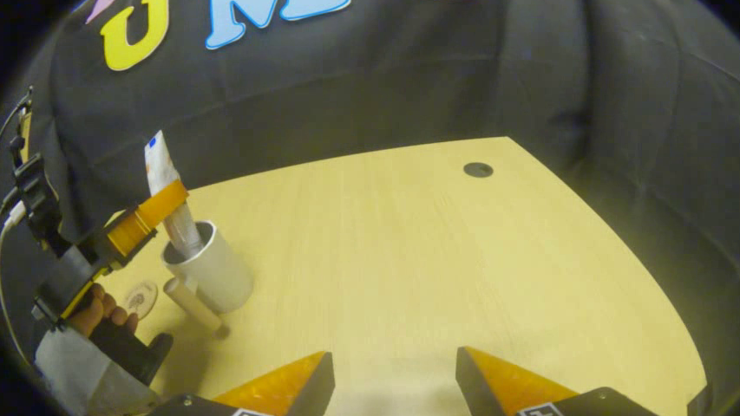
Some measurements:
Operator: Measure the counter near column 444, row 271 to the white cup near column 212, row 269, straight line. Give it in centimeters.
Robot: Roughly 26 centimeters.
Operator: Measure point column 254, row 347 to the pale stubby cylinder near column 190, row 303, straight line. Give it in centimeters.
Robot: Roughly 9 centimeters.
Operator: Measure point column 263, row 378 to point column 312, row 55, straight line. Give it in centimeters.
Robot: Roughly 61 centimeters.
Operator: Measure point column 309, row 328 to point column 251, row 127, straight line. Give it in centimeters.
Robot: Roughly 53 centimeters.
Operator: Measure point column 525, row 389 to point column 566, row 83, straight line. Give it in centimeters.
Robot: Roughly 67 centimeters.
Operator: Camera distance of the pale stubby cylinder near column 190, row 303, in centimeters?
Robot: It's 22 centimeters away.
